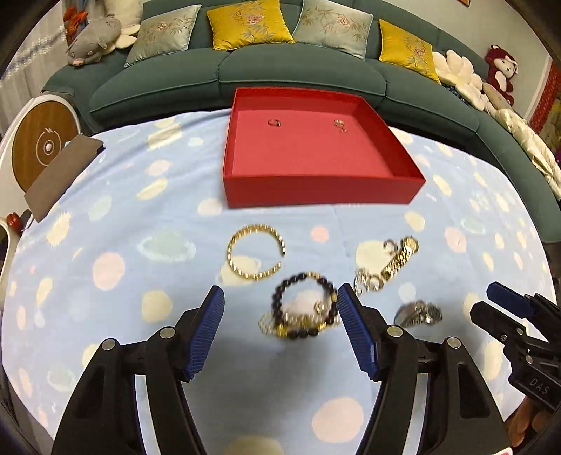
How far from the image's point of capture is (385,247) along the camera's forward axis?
0.224 meters

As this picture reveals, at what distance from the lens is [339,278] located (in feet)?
0.667

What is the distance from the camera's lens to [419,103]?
2.322ft

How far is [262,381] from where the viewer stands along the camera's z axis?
0.490 feet

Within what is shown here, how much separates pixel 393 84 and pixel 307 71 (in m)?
0.399

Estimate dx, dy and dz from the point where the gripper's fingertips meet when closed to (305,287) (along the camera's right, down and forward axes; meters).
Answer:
(0.022, 0.014, 0.066)

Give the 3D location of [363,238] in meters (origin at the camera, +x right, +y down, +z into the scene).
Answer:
(0.090, 0.003, 0.228)

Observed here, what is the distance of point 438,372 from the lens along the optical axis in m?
0.052

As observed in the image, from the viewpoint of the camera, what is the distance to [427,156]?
33.8 cm

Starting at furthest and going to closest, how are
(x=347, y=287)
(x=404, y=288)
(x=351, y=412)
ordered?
(x=404, y=288) → (x=351, y=412) → (x=347, y=287)

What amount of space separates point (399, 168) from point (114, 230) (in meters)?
0.390

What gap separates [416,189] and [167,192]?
0.311 metres

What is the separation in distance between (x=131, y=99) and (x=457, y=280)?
1.178 metres

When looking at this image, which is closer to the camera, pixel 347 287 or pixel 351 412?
pixel 347 287

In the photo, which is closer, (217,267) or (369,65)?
(217,267)

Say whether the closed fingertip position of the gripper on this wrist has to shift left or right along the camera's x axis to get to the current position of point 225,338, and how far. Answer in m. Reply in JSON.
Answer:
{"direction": "left", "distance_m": 0.048}

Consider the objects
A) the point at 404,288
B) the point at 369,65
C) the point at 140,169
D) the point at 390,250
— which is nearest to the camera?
the point at 404,288

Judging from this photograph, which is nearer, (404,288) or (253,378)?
(253,378)

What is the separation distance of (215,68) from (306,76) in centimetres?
36.0

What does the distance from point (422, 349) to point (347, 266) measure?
0.482 feet

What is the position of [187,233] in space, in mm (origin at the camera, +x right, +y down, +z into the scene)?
(-101, -2, 216)

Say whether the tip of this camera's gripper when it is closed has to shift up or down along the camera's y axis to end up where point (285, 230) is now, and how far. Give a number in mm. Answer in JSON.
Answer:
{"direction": "up", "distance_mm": 39}

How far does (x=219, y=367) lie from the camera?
0.498 feet

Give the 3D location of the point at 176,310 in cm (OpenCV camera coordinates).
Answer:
(-9.5, 6.8, 17.2)

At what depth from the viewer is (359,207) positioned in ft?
0.822

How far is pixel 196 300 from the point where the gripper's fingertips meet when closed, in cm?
9.5

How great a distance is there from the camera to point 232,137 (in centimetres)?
26.9
